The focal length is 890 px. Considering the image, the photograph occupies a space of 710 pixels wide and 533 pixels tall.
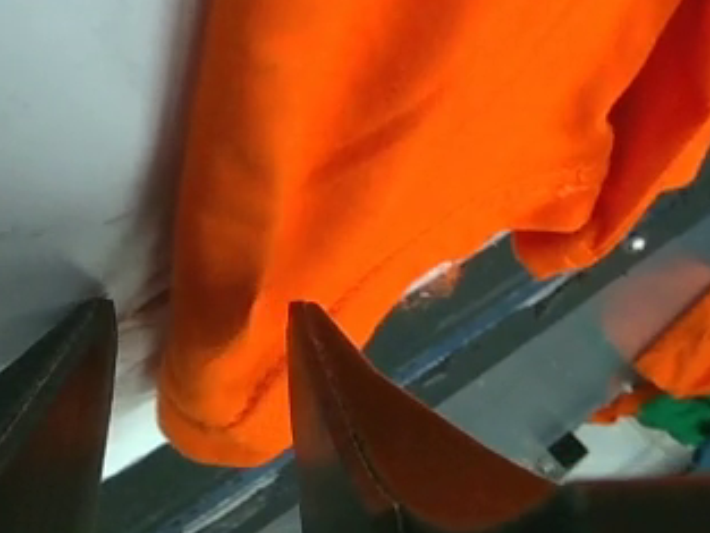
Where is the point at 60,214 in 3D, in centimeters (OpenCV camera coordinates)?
(-4.1, -0.7, 12.0)

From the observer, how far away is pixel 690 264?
0.583m

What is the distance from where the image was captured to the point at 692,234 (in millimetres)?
499

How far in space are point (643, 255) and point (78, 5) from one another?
381mm

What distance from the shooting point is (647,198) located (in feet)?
0.743

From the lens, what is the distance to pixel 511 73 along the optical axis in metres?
0.168

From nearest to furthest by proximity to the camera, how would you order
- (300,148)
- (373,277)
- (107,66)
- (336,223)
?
(107,66), (300,148), (336,223), (373,277)

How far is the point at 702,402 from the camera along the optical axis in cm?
85.6

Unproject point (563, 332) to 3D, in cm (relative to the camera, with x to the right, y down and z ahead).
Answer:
(10.0, 3.1, 45.2)

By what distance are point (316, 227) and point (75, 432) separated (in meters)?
0.059

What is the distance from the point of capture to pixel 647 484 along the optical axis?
36mm

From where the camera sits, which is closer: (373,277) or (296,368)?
(296,368)

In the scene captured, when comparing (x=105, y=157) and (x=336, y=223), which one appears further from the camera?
(x=336, y=223)

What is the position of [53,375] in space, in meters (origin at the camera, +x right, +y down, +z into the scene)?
(-0.036, 0.013, 0.104)

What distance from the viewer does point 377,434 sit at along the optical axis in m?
0.091

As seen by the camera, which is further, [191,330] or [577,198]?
[577,198]

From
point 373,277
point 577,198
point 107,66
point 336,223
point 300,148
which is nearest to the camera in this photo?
point 107,66

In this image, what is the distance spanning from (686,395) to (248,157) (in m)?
0.768

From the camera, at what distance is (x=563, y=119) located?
20.2cm

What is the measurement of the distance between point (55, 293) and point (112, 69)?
0.143ft

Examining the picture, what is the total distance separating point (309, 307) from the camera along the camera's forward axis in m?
0.139

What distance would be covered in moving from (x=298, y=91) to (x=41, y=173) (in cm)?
3.6

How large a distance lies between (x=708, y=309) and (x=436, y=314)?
0.535 m
